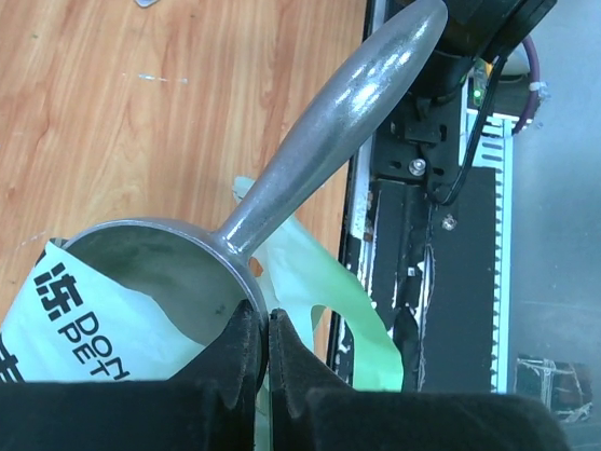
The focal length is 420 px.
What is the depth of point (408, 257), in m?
0.330
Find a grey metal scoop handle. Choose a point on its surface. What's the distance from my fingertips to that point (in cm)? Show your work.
Where the fingertips would meet: at (264, 315), depth ≈ 14.9 cm
Grey metal scoop handle: at (364, 91), depth ≈ 11.0 cm
Ahead = object depth - fingertip depth = 11.0 - 14.9 = -3.9 cm
Right of the fingertips ≈ 2.6 cm
Down from the fingertips ≈ -6.4 cm
Total distance = √(ahead² + right² + down²) = √((-3.9)² + 2.6² + (-6.4)²) = 7.9 cm
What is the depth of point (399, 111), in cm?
34.5
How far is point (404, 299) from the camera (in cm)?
32.2
